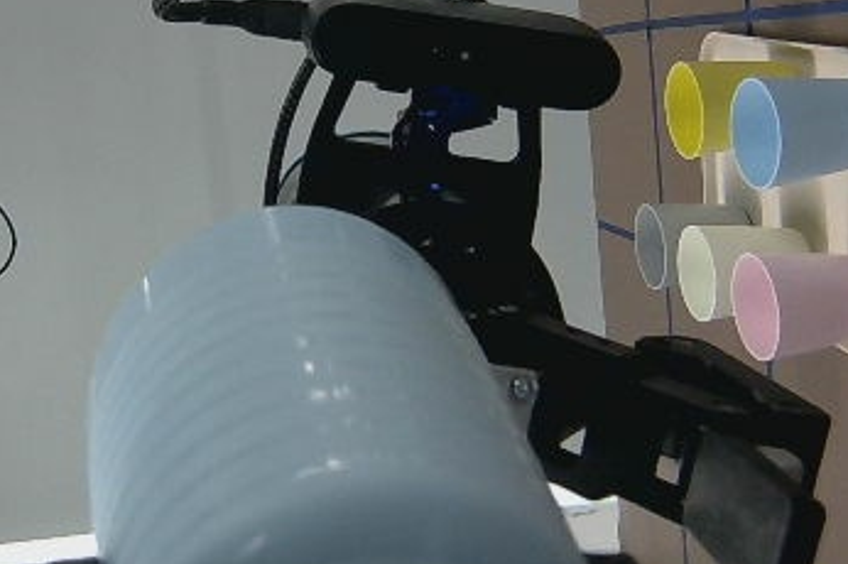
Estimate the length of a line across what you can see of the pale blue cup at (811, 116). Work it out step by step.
Real size ≈ 6.5 cm
Opposite edges: (811, 79), (811, 177)
Apparent size = 177 − 79 = 98 px
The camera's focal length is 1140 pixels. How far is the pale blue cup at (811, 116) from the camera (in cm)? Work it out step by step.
Depth = focal length × real size ÷ apparent size = 1140 × 6.5 ÷ 98 = 75.6 cm
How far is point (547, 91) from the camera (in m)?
0.314
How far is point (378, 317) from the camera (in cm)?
15.5
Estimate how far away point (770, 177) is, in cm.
76.4
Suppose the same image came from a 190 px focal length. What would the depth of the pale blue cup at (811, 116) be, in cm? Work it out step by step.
Depth = focal length × real size ÷ apparent size = 190 × 6.5 ÷ 98 = 12.6 cm
